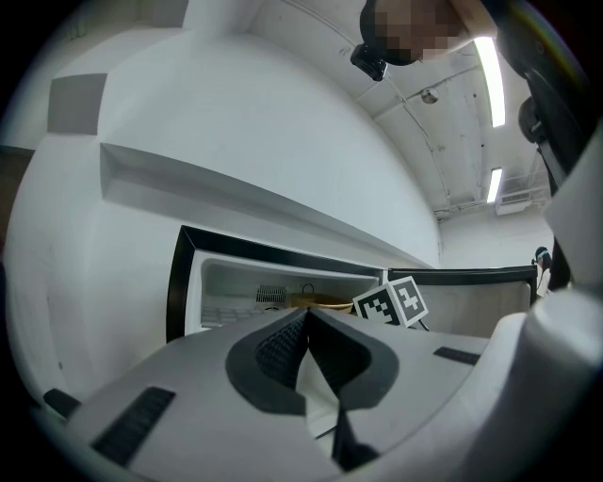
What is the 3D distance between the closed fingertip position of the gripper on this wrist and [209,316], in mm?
235

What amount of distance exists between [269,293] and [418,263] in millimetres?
2150

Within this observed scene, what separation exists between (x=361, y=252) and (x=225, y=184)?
969mm

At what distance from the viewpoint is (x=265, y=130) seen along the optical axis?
1.661ft

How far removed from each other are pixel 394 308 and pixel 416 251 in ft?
5.975

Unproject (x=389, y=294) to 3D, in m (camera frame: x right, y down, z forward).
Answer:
(0.115, 0.072, 0.165)

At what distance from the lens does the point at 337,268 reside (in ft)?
0.810

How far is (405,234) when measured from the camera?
4.120 ft

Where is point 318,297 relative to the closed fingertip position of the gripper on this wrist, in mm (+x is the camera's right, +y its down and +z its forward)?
(42, 128, 320)

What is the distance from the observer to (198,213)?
0.480 meters

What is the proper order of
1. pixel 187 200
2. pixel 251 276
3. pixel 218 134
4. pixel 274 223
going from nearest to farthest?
pixel 251 276, pixel 218 134, pixel 187 200, pixel 274 223

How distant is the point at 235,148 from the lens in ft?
1.409

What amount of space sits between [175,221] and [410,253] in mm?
1840

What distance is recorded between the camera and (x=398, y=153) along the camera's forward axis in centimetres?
164.4

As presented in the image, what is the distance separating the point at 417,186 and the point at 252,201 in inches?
111.66

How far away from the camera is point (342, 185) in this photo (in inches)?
29.05

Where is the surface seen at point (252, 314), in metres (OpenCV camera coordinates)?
(-0.116, 0.174, 0.297)

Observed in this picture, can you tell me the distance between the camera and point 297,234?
2.395 feet

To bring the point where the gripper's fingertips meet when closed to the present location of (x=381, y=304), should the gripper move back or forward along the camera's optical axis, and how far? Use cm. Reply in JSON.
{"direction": "forward", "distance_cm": 6.0}

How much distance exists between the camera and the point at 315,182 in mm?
624

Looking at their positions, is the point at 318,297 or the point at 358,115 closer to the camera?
the point at 318,297

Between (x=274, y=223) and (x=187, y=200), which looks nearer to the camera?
(x=187, y=200)

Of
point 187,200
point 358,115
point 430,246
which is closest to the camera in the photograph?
point 187,200

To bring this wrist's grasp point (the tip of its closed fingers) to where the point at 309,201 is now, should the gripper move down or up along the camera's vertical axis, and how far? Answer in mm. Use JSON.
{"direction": "up", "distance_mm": 214}

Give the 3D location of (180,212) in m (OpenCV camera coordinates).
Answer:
(-0.470, -0.106, 0.441)

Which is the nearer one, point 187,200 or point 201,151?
point 201,151

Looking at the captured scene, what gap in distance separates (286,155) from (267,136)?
0.116 meters
